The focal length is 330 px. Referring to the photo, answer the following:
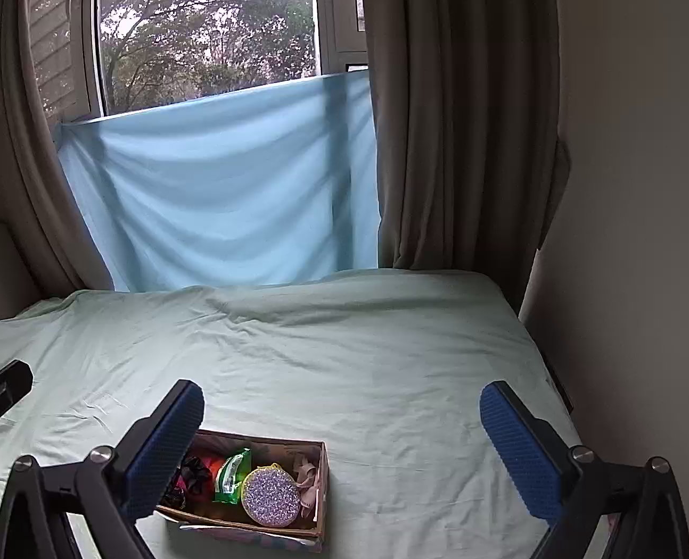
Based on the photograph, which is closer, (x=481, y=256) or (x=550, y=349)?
(x=550, y=349)

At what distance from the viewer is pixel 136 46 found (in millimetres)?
772

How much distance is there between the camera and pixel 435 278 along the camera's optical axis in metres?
0.896

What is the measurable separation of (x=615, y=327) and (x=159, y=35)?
64.28 inches

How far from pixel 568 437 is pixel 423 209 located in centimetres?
69.4

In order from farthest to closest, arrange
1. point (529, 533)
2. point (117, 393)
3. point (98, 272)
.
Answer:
point (98, 272)
point (117, 393)
point (529, 533)

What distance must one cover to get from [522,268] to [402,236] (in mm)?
468

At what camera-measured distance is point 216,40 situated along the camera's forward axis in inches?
32.05

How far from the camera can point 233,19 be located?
2.562 ft

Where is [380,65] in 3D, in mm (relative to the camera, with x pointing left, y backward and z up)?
(-94, -697, 545)

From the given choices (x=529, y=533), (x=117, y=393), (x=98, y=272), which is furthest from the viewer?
(x=98, y=272)

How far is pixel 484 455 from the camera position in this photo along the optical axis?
50.4 cm

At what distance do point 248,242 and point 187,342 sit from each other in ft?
1.527

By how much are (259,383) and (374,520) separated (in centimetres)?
38.3

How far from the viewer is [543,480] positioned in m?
0.069

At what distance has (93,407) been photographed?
1.934ft

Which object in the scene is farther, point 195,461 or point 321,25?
point 321,25

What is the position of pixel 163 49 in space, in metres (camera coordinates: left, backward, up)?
(0.627, -0.803, 0.817)

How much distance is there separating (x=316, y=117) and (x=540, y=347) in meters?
1.040

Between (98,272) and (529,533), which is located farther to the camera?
(98,272)

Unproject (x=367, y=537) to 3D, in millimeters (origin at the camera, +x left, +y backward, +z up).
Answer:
(-39, -402, -413)

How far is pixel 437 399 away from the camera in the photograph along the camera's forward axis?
621 millimetres

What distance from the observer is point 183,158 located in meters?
0.957
